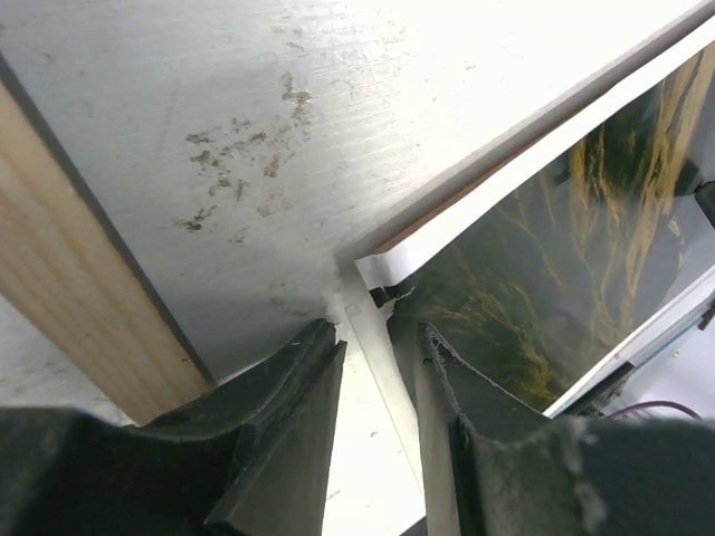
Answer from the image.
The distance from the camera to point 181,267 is 0.11 meters.
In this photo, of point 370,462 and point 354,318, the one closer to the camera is point 354,318.
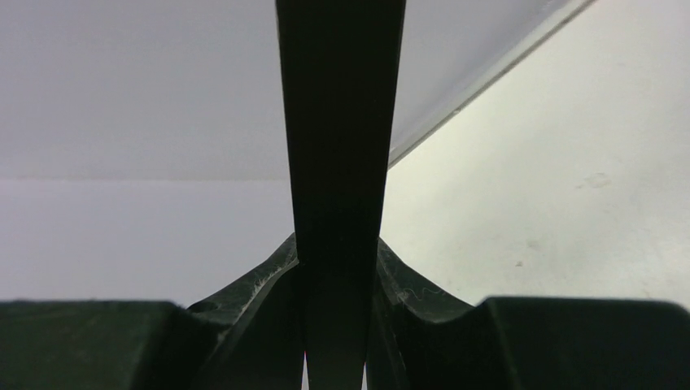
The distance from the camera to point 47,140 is 0.61 meters.
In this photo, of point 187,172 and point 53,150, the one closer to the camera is point 53,150.
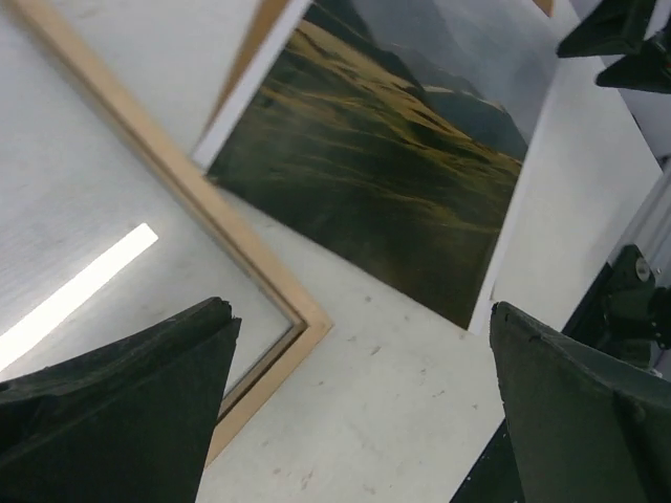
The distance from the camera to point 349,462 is 0.37 meters.
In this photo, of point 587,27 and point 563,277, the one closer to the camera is point 587,27.
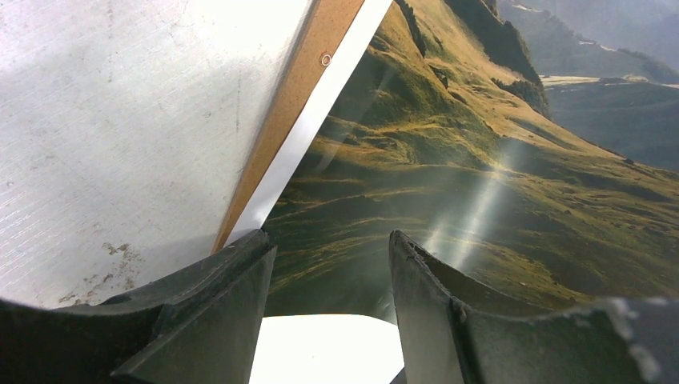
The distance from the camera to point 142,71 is 0.09 meters.
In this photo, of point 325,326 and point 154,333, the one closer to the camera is point 154,333.
